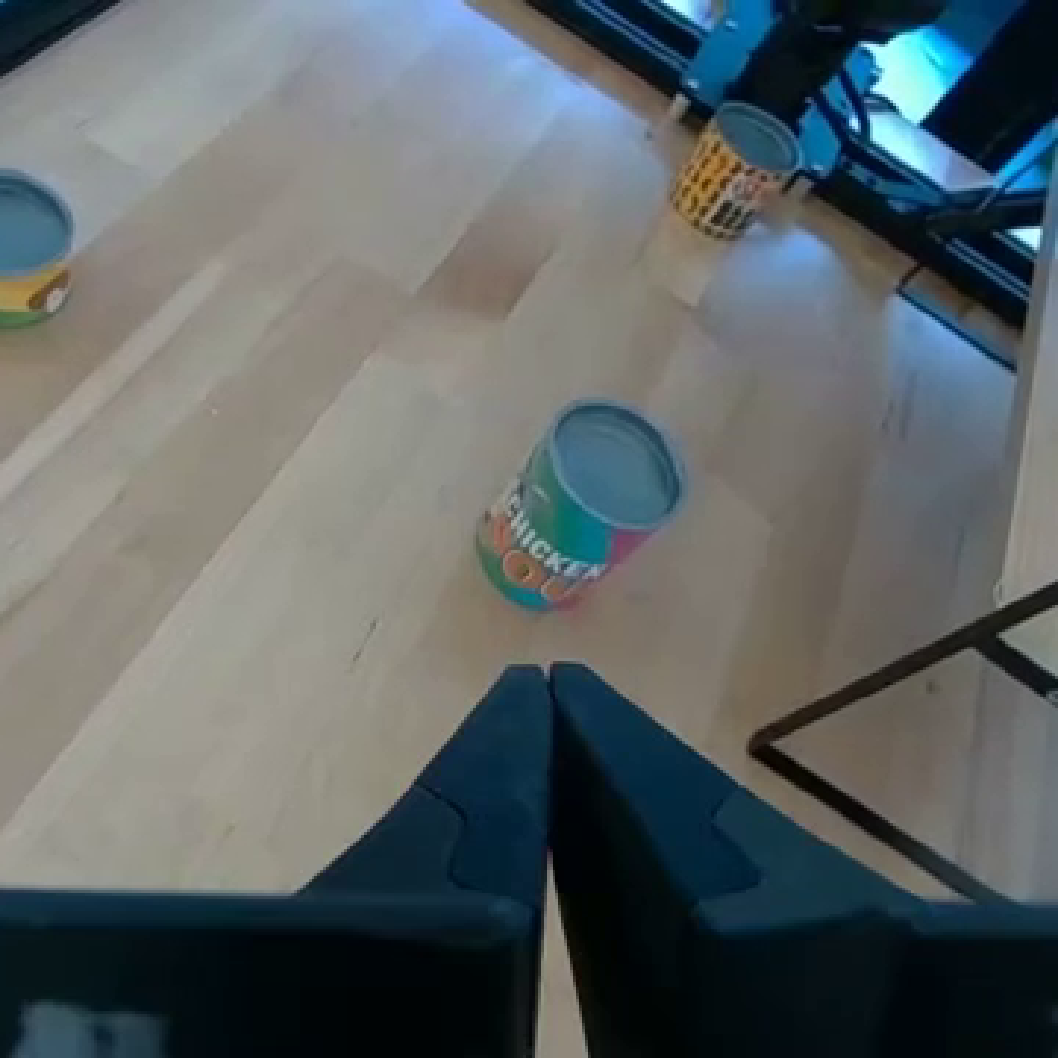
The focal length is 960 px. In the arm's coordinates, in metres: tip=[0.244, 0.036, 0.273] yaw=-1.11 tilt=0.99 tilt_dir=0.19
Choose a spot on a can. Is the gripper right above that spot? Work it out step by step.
Can: pixel (595, 495)
Going straight down, the gripper lands at: (177, 1017)
Offset right in the picture: about 0.126 m
Offset up in the picture: about 0.190 m
Picture right, in the arm's axes = (cos(yaw), sin(yaw)) = (cos(-1.11), sin(-1.11)) = (0.445, -0.896)
Picture up, in the arm's axes = (-sin(yaw), cos(yaw)) = (0.896, 0.445)
Move = offset right * picture right + offset up * picture up = 0.126 * (0.445, -0.896) + 0.190 * (0.896, 0.445) = (0.226, -0.028) m
Goal = tip + move = (0.244, 0.036) + (0.226, -0.028) = (0.470, 0.008) m
Distance to move = sqrt(0.226^2 + (-0.028)^2) = 0.228 m
Lined up (within 0.02 m)? 0.228 >= 0.02, so no
